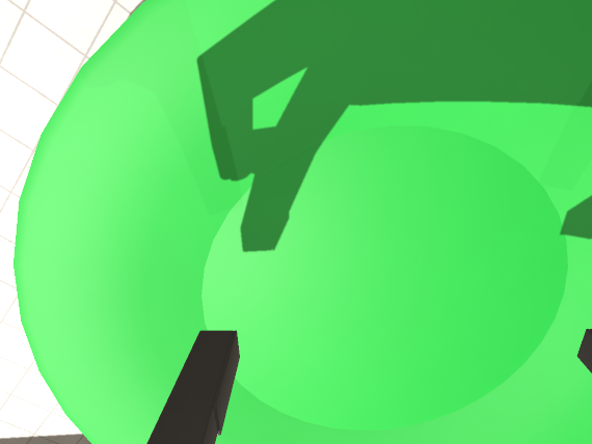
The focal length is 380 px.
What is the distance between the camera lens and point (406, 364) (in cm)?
15.4

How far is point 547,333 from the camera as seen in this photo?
0.486 ft

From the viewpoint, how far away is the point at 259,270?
13.5cm

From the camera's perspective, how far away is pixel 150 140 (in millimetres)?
104

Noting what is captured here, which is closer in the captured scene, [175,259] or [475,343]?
[175,259]

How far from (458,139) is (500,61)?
0.02 meters

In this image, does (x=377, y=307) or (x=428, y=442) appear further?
(x=428, y=442)

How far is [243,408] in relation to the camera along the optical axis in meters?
0.16

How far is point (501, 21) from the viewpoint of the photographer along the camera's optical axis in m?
0.09

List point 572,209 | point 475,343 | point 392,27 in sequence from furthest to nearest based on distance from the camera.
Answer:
point 475,343 → point 572,209 → point 392,27

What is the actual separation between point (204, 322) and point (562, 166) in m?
0.13

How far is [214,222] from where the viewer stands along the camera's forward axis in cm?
12.6

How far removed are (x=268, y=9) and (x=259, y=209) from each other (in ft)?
0.19

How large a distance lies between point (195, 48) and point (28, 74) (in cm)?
5.6

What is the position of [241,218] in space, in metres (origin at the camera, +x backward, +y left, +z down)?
(-0.126, 0.018, -0.001)

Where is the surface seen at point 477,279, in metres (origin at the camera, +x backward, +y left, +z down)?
(-0.137, -0.066, 0.021)

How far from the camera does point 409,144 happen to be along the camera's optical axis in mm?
116
